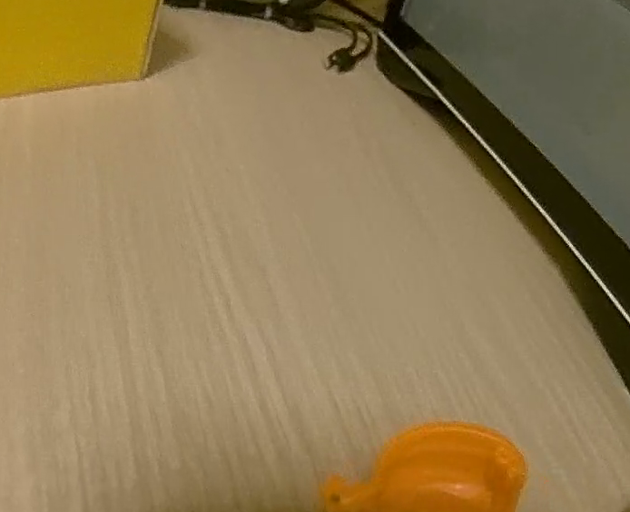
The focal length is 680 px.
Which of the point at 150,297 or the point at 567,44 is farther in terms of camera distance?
the point at 567,44

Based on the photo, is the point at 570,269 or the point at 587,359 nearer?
the point at 587,359

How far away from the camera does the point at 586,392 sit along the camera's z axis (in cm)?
23.9

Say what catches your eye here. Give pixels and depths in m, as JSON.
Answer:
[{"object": "orange plastic cup", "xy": [447, 488], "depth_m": 0.143}]

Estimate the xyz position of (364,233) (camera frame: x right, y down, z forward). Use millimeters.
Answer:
(20, -9, 284)

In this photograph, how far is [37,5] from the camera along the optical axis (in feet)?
0.928

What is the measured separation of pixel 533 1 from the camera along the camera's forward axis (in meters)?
0.316

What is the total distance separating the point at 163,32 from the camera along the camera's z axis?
41.5 cm

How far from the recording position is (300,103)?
37.4 centimetres

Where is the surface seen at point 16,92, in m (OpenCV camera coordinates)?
(-0.145, -0.084, 0.306)

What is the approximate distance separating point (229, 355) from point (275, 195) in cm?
10.0

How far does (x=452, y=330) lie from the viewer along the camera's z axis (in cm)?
24.7

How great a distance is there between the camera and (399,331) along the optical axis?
239 mm

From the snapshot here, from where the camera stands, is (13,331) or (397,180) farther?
(397,180)

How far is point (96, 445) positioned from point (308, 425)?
0.202 feet

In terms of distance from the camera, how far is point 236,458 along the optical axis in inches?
7.04

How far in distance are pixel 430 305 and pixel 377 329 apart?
0.098ft

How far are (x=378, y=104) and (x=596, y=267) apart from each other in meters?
0.184
